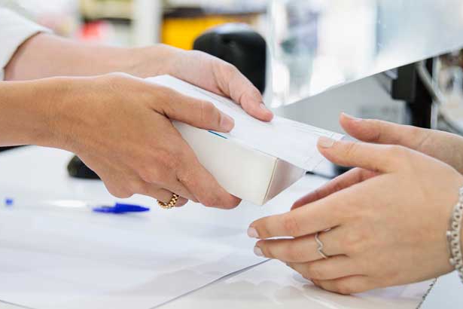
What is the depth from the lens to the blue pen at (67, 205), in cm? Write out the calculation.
Opposite edges: (4, 203), (150, 209)
Real size parallel to the image plane ≈ 20.0 cm
Size in pixels = √((150 - 4)² + (209 - 203)²) = 146 px
Focal length ≈ 710 px
Distance from the camera = focal length × real size / size in pixels = 710 × 20.0 / 146 = 97.3 cm
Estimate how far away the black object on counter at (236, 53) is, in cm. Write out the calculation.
Opposite edges: (193, 40), (265, 86)
Real size parallel to the image plane ≈ 16.5 cm
Size in pixels = √((265 - 193)² + (86 - 40)²) = 85 px
Distance from the camera = focal length × real size / size in pixels = 710 × 16.5 / 85 = 137.8 cm
